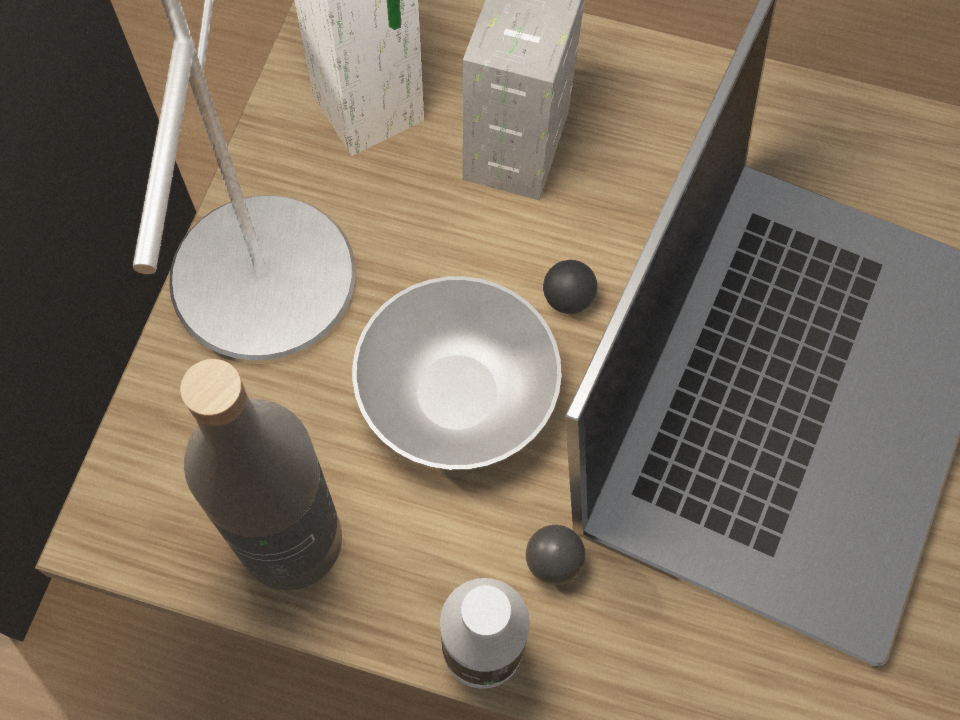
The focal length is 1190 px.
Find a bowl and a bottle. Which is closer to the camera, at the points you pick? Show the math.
Bowl: at (456, 373), depth: about 92.2 cm
Bottle: at (259, 480), depth: about 66.7 cm
Comparison: 66.7 < 92.2
Answer: bottle
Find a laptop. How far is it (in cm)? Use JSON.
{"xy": [773, 393], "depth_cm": 90.9}
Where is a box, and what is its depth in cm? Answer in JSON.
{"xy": [518, 91], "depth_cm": 86.0}
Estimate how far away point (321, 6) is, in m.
0.845
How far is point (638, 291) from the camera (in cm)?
71.1
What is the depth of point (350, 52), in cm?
88.3
